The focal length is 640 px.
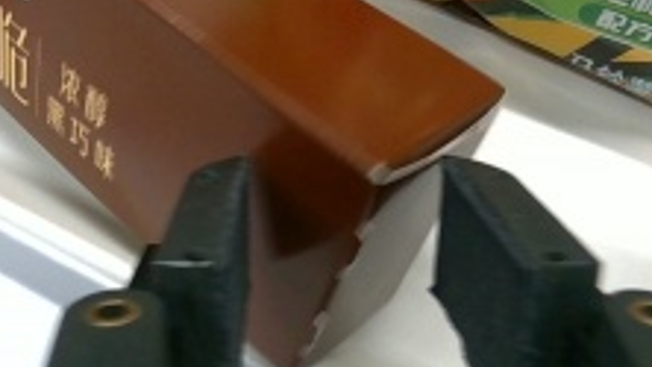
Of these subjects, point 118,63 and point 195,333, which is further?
point 118,63

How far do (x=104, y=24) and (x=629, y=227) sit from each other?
5.73 inches

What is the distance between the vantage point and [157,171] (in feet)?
0.401

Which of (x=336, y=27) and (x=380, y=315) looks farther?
(x=380, y=315)

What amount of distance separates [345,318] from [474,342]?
0.107 feet

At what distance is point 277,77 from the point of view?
0.093 meters

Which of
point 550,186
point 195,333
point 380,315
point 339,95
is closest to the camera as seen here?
point 195,333

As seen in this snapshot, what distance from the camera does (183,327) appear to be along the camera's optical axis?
7.2 cm

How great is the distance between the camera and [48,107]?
0.147 m

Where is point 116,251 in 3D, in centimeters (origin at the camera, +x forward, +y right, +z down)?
(16.0, -5.4, 1.7)

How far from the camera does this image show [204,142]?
10.4 centimetres

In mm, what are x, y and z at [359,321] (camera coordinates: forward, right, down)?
(140, 7, 30)

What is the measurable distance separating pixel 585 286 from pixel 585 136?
0.133 m

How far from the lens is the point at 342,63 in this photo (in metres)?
0.099

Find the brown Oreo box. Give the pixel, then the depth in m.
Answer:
(154, 36), 0.100 m

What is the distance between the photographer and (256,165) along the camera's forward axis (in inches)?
3.79

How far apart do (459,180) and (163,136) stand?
0.177 ft

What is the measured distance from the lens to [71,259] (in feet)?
0.439
